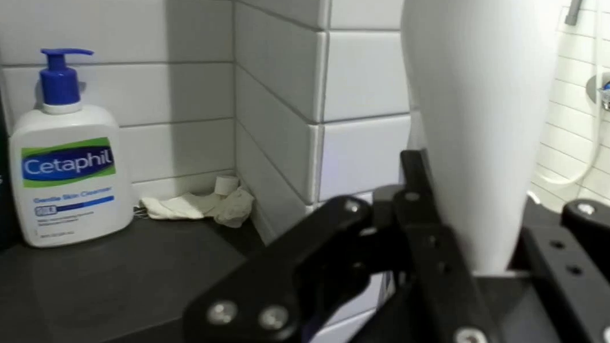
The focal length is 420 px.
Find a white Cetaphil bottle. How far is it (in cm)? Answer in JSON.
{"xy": [68, 167], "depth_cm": 41.9}
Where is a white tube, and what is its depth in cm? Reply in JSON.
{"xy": [478, 20], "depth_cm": 10.1}
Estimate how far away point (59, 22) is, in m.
0.424
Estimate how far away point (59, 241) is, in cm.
44.0
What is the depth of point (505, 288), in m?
0.092
